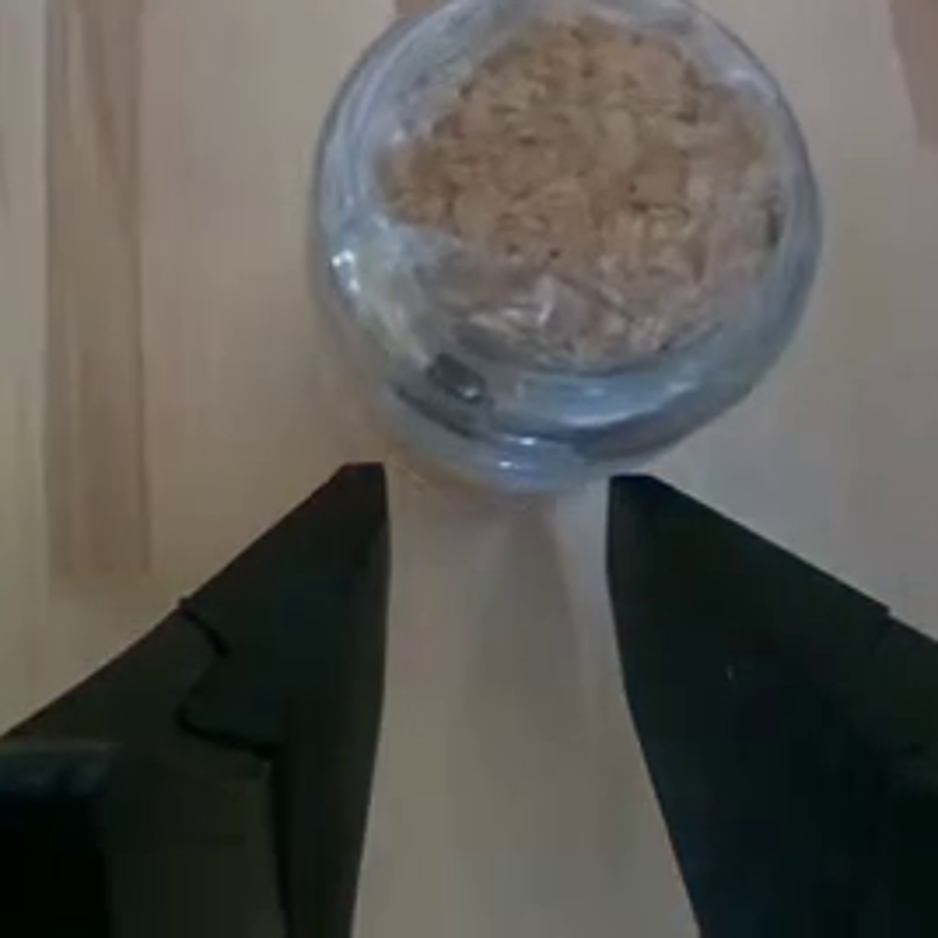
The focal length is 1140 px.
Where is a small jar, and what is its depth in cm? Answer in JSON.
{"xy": [523, 418], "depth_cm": 10.3}
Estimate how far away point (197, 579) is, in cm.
12.7
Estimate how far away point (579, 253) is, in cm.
10.2
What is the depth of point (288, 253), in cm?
13.5
